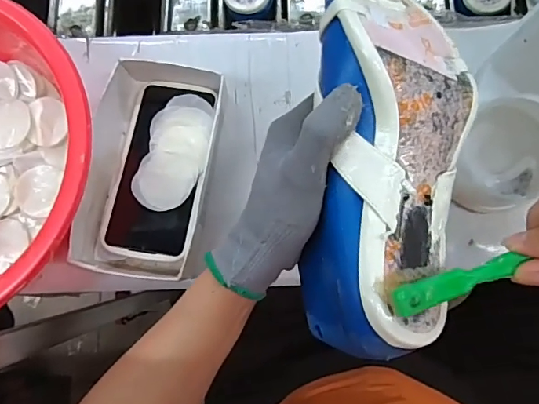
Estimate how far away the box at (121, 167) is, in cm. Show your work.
Endpoints: (166, 63), (128, 276)
True span ≈ 20.1 cm
Span in pixels = sqrt((166 - 128)^2 + (276 - 63)^2) = 216 px
Focal length ≈ 470 px
Depth = focal length * true span / span in pixels = 470 * 20.1 / 216 = 43.7 cm
